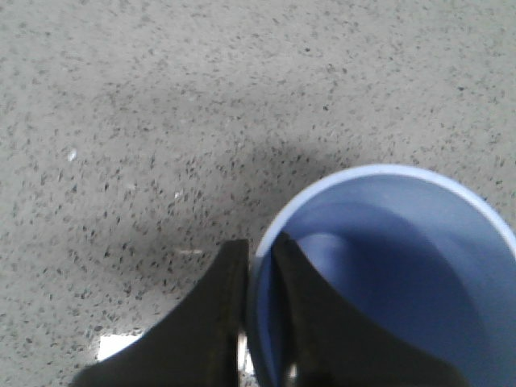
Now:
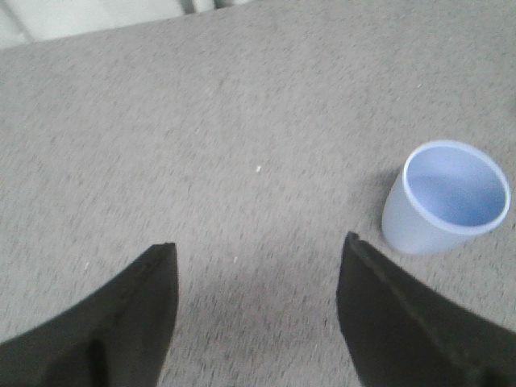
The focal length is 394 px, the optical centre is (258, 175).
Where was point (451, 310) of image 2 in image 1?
on the gripper
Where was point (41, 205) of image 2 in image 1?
[67, 47]
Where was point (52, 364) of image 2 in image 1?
on the gripper
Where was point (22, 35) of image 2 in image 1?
out of view
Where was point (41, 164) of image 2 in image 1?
out of view
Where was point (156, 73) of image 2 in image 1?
out of view
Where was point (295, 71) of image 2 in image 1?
out of view
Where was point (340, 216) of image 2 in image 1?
out of view
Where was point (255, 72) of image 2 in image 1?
out of view
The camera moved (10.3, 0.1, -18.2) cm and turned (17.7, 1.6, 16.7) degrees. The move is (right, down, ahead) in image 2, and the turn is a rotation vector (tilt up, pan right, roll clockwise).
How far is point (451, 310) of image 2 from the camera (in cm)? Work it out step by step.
Same point in image 1: it moves with the camera, so can't triangulate
Estimated depth ≈ 7.8 cm
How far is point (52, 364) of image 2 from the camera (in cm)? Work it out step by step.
Same point in image 1: it moves with the camera, so can't triangulate
Estimated depth ≈ 6.0 cm
